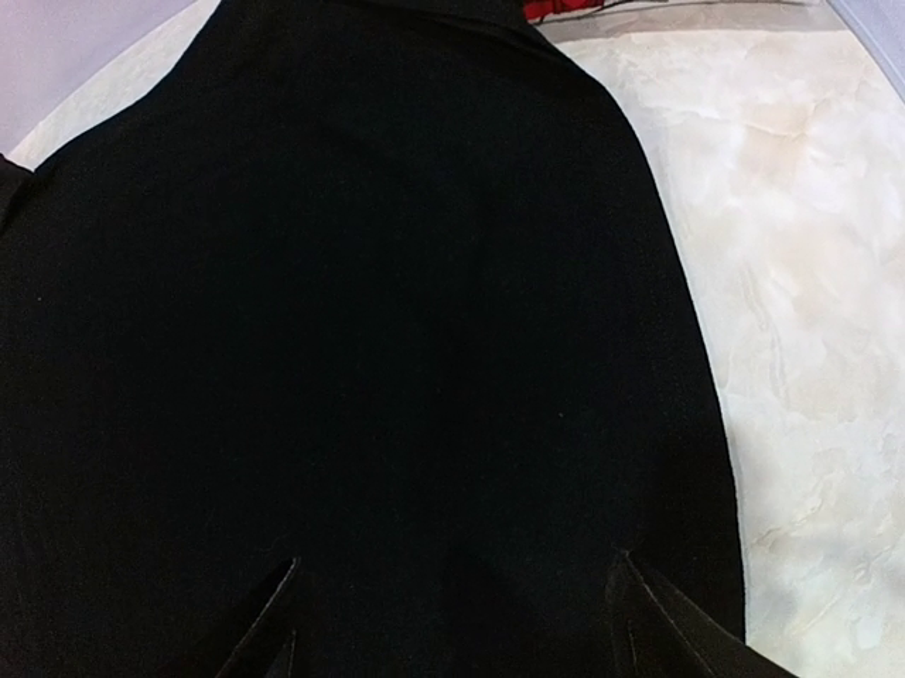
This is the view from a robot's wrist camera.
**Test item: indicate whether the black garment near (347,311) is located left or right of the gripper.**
left

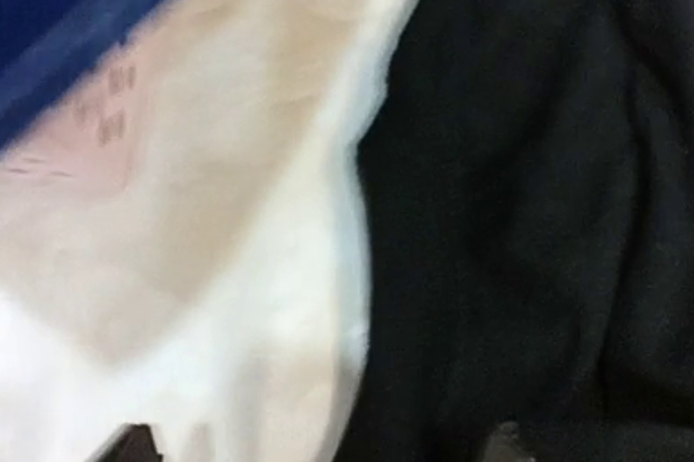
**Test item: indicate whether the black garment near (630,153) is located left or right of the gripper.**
right

